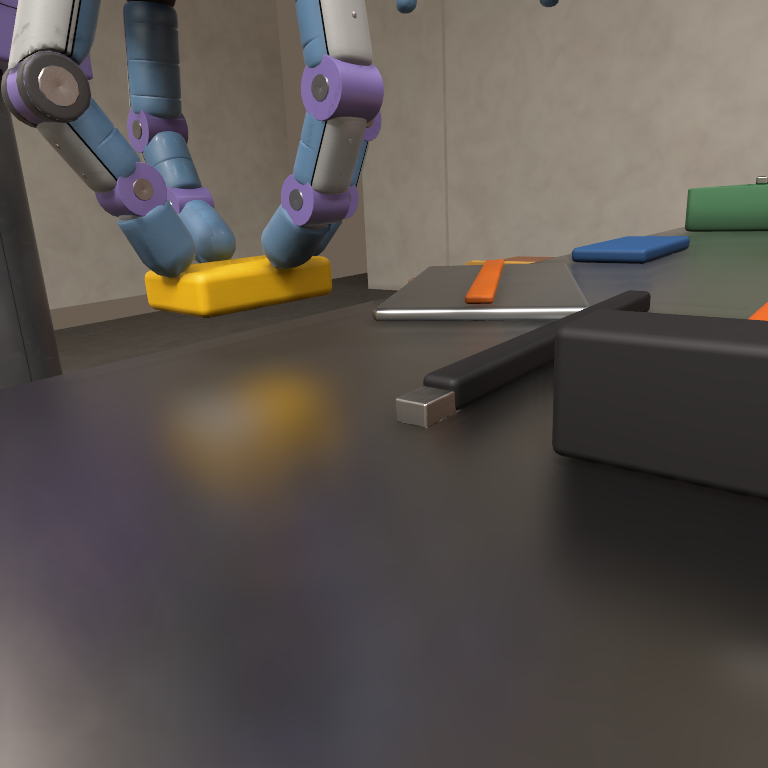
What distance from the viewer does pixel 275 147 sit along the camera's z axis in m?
8.349

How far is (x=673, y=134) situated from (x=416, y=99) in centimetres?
233.2

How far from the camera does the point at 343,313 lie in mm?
393

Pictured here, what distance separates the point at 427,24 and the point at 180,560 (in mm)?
6335

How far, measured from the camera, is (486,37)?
5.273 metres

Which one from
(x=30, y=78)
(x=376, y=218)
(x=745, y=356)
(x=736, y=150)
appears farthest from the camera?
(x=376, y=218)

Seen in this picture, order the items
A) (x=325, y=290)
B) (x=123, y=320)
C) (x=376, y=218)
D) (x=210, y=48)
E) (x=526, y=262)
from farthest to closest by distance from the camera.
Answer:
(x=210, y=48), (x=376, y=218), (x=123, y=320), (x=526, y=262), (x=325, y=290)

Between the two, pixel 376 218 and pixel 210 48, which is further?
pixel 210 48

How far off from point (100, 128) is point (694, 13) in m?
5.268

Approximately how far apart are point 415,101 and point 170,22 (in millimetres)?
6073

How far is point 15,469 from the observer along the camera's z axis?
0.176 m

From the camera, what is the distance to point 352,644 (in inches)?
3.94

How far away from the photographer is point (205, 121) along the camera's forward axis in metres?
7.482

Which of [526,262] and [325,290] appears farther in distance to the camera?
[526,262]

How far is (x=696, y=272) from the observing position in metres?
0.496

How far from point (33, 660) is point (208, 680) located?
30 mm

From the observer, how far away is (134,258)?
702.8cm

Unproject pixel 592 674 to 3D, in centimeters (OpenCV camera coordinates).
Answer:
(3.0, 4.2, 9.2)

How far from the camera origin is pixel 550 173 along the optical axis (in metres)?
5.222

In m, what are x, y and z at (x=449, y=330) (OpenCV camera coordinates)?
(0.034, -0.028, 0.329)

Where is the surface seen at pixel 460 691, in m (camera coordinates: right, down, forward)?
(0.011, 0.044, 0.090)

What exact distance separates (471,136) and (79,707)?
19.622 ft

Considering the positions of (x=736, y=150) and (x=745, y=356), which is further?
(x=736, y=150)
